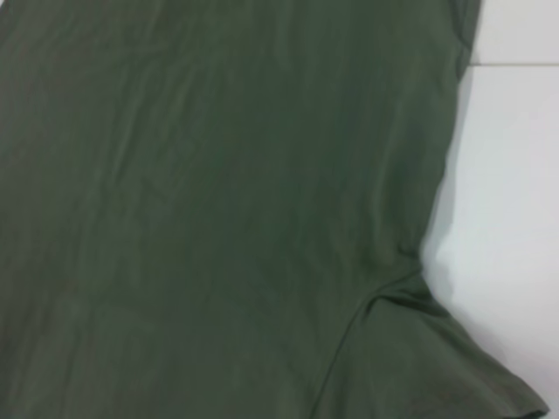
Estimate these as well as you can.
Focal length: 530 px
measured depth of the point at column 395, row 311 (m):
0.297
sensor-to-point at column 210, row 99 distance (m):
0.419
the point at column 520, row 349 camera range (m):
0.269
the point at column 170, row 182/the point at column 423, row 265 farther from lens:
point at column 170, row 182
